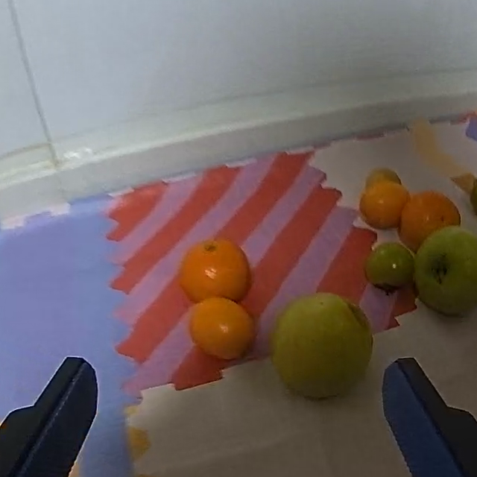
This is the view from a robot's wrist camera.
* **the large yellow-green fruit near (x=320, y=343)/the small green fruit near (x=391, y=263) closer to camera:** The large yellow-green fruit
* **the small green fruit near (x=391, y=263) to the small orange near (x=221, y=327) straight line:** 10.5 cm
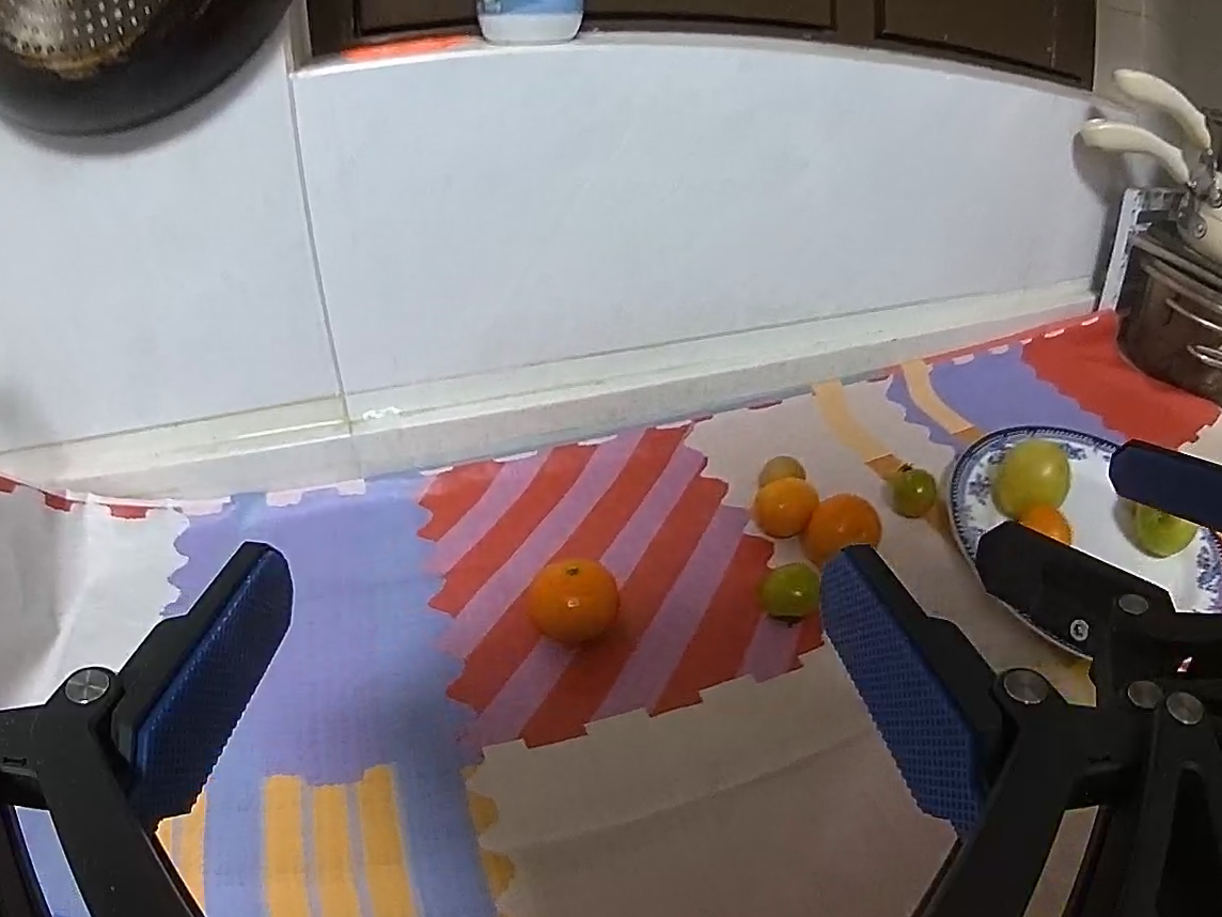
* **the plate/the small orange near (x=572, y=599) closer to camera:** The small orange
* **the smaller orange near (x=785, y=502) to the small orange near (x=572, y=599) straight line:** 13.0 cm
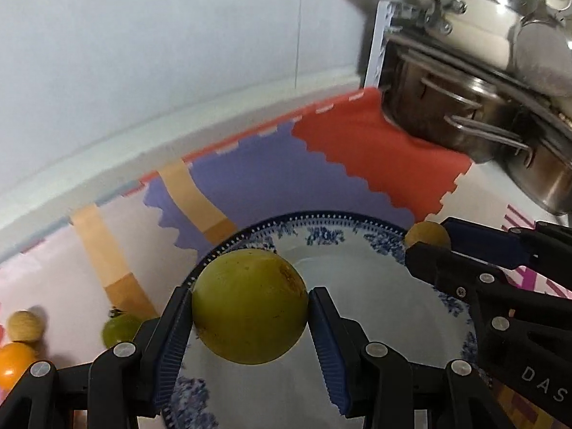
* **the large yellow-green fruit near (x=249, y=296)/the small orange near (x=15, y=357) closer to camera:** The large yellow-green fruit
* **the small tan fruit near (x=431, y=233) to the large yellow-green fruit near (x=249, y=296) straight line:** 10.0 cm
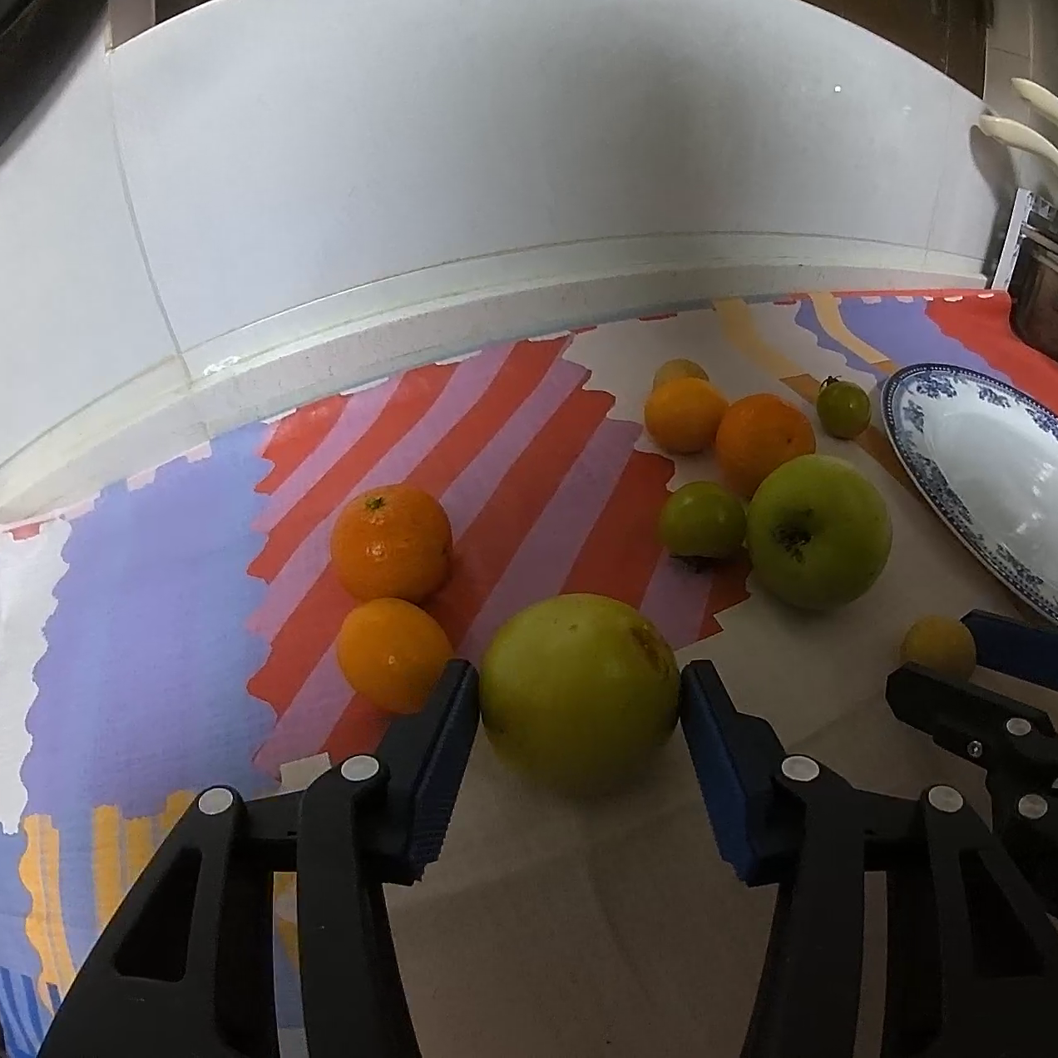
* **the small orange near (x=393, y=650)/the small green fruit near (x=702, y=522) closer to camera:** The small orange
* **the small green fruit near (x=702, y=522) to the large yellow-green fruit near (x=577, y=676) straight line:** 8.2 cm
